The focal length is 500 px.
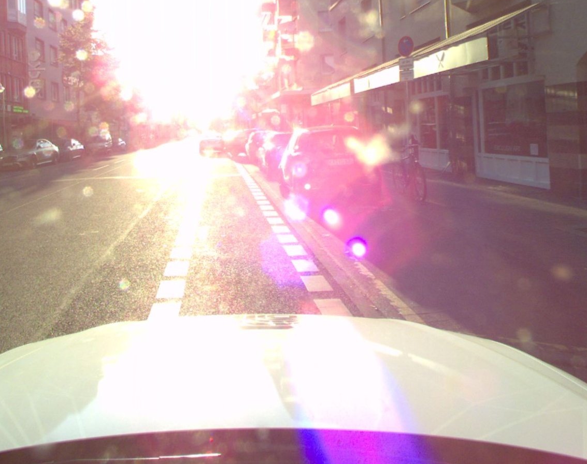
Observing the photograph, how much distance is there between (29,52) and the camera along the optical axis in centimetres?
3398

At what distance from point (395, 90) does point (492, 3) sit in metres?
6.01

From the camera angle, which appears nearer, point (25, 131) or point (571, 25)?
point (571, 25)

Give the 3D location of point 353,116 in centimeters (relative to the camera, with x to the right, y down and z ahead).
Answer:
(308, -599, 2600)

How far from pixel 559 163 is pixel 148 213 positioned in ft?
25.1

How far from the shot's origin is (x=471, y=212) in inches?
345

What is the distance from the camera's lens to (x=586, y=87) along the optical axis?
8892 mm

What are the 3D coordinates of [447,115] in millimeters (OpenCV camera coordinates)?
(3984, -3036, 13185)

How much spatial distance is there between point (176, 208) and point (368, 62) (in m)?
12.7

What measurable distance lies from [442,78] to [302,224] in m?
7.57

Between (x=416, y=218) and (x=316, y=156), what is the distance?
2224 mm

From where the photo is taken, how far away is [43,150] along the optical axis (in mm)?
24308

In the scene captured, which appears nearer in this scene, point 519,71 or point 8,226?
point 8,226

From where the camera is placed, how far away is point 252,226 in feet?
27.1

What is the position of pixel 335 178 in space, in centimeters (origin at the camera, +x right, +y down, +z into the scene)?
(75, -102, 963)

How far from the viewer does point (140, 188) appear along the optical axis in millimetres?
13287

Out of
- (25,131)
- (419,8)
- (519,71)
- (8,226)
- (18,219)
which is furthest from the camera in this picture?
(25,131)

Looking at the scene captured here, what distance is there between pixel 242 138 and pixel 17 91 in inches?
670

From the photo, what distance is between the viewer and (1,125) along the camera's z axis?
29.9 m

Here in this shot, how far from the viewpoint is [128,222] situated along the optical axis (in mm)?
8625

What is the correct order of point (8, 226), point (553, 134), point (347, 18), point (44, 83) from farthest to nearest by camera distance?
point (44, 83) → point (347, 18) → point (553, 134) → point (8, 226)

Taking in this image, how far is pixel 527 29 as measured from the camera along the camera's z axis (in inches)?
380

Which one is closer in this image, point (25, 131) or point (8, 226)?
point (8, 226)
